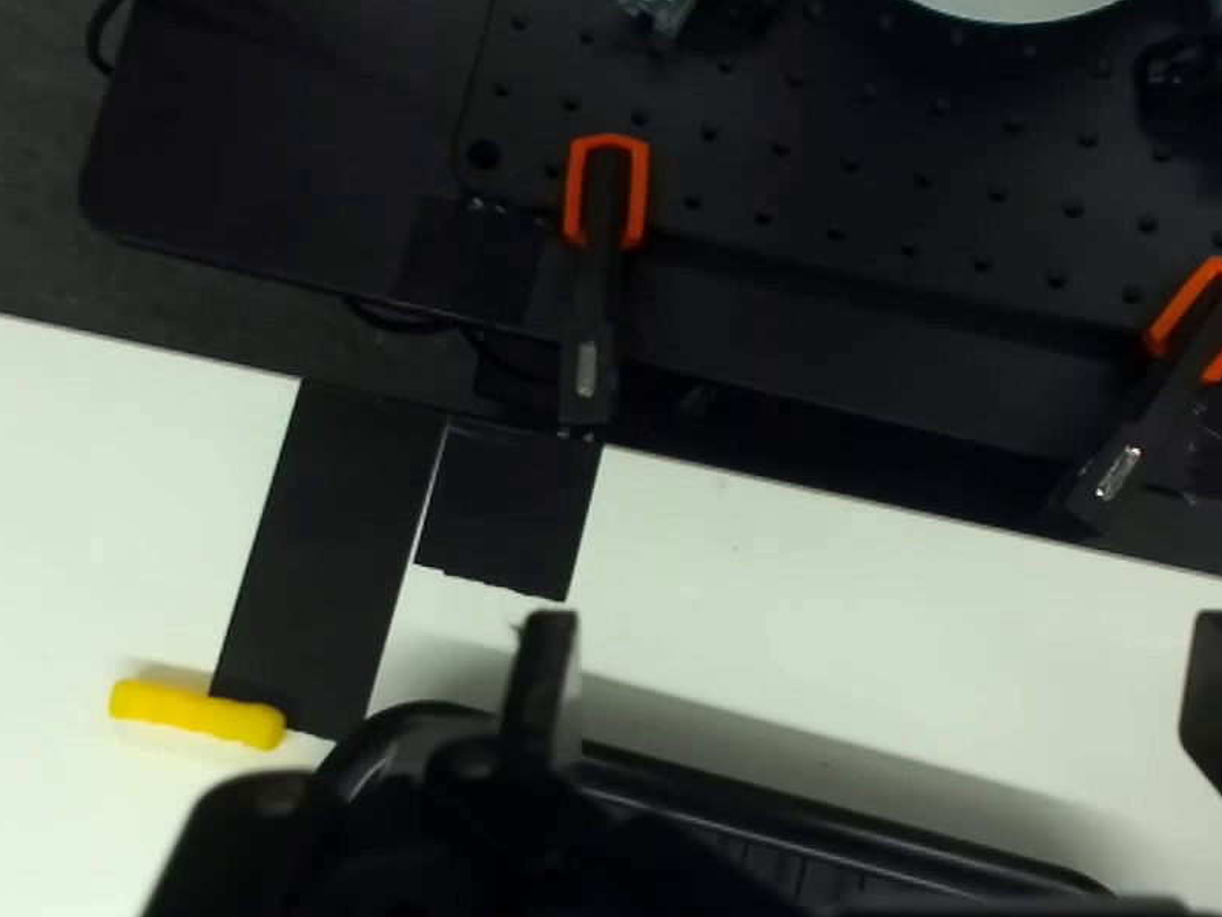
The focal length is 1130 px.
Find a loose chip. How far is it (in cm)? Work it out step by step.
Position in the image: (195, 715)
Edges: (111, 695), (284, 732)
Span in pixels = √((284 - 111)² + (732 - 695)²) = 177 px
True span ≈ 5.6 cm
Depth = focal length · true span / span in pixels = 1130 · 5.6 / 177 = 35.8 cm
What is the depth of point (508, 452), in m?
0.37
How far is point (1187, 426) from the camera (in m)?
0.38
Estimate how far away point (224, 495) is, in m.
0.37
